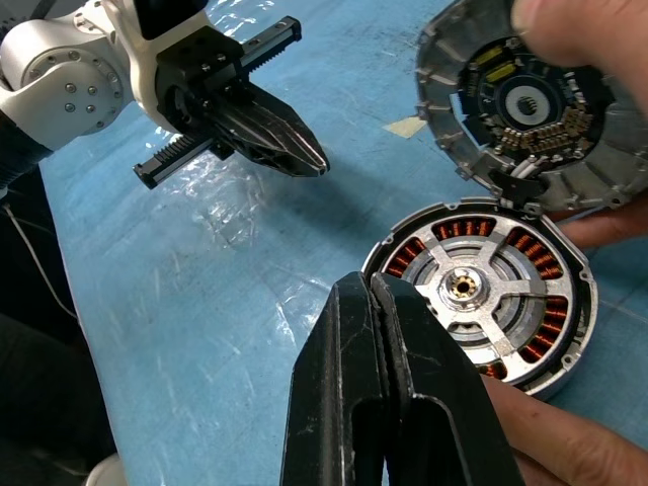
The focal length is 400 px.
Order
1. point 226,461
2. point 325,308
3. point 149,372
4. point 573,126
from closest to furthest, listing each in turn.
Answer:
point 325,308 → point 573,126 → point 226,461 → point 149,372

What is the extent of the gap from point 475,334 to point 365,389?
0.357 ft

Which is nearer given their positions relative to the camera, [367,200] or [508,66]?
[508,66]

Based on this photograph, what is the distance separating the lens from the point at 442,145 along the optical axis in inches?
6.58

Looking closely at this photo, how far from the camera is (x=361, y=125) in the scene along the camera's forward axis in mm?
297

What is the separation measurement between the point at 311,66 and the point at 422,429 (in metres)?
0.375

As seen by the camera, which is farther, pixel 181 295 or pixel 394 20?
pixel 394 20

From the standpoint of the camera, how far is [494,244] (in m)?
0.165

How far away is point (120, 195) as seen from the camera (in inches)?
15.38

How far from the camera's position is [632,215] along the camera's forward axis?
0.465 ft

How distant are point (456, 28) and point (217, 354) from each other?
0.661ft

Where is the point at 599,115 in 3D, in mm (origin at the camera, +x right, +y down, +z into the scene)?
(87, -40, 123)

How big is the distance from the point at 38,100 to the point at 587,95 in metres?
0.264

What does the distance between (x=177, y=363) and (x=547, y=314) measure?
0.203 m

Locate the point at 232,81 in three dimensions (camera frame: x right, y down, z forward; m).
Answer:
(-0.045, -0.084, 0.205)

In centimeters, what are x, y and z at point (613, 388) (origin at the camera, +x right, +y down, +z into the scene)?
(11.0, 5.4, 14.8)

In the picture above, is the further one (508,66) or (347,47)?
(347,47)

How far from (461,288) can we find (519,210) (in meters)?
0.040

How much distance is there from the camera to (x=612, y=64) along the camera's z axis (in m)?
0.086

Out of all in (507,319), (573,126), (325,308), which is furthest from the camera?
(507,319)

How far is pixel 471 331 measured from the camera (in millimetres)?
156

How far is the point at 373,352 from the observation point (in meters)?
0.066

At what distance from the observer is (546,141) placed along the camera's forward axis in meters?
0.141
